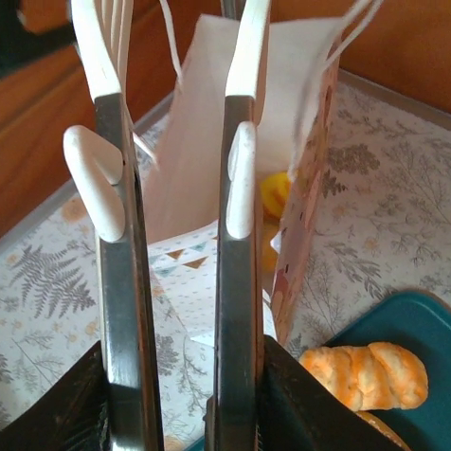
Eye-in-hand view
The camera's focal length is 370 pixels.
Input: Starting at the middle of the photo, does the path to the tray at pixel x=431, y=322 head away from or towards the right border?
1. towards
2. away from
Output: 1.
Input: If the ridged roll must leave the photo by the nearest side, which way does it travel, right or left?
1. left
2. right
Output: 2.
